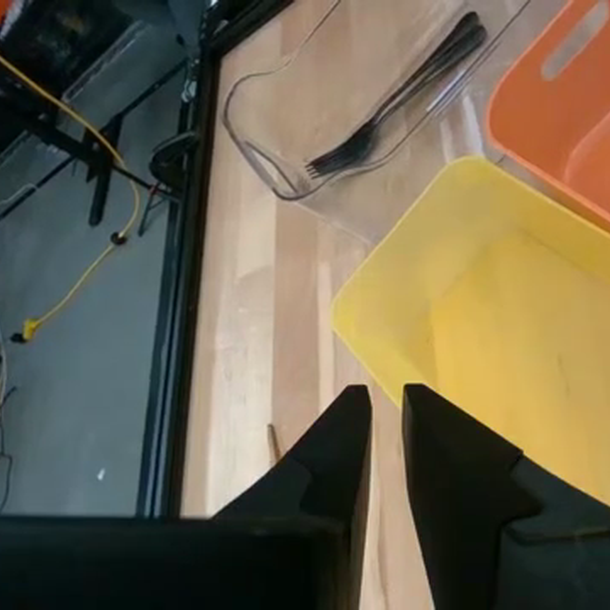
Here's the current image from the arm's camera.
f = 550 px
Input: The thin black utensil at 465,41 would end up on which side, left or right, if the picture were turned through 180°?
Output: left
Input: Suppose the yellow tray at 502,307 gets flicked horizontally so it crosses the whole picture before leaving. Does it go left or right?
Output: left
